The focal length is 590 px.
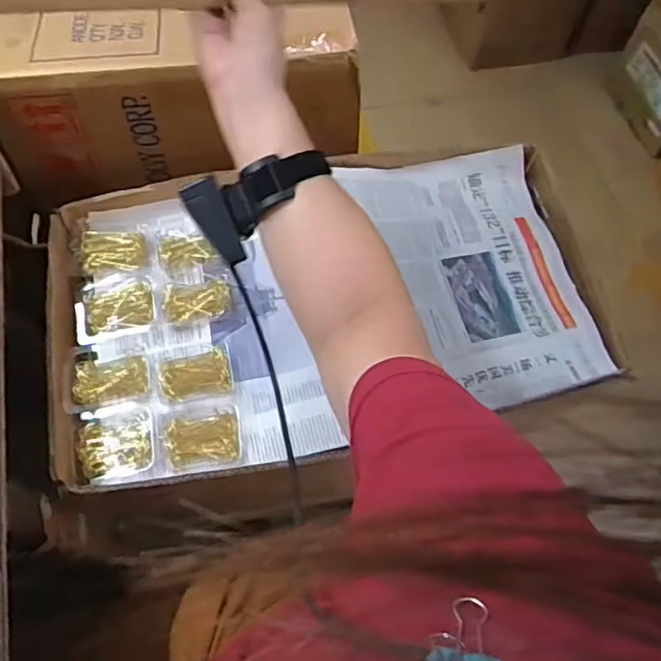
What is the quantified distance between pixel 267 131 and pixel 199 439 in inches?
12.19

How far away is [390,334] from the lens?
0.417 m

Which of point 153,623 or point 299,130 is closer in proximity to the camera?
point 299,130

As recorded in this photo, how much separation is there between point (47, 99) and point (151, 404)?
43.0 cm

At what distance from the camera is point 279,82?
467 mm

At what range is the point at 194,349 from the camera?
645 millimetres

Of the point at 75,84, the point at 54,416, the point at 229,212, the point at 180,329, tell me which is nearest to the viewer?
the point at 229,212

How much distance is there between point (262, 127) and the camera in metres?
0.452

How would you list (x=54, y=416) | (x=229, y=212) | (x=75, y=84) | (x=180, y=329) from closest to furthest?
1. (x=229, y=212)
2. (x=54, y=416)
3. (x=180, y=329)
4. (x=75, y=84)

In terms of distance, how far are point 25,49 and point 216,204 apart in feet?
1.559

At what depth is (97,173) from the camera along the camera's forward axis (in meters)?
0.844

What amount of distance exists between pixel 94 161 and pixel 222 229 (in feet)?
1.544

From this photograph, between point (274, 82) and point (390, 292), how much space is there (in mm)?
192

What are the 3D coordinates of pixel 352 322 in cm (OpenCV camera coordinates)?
(1.6, -0.6, 41.3)

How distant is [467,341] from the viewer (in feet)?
2.149

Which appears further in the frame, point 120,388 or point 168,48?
point 168,48

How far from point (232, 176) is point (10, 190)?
37.6 cm

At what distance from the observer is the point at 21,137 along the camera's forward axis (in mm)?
784

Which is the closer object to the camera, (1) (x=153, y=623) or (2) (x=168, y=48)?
(1) (x=153, y=623)

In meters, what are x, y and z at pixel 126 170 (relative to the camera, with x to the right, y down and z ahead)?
(-0.292, -0.230, 0.841)

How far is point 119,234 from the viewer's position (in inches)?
26.94

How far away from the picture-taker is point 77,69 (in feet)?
2.350

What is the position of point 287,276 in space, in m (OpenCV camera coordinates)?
(-0.033, -0.041, 0.449)
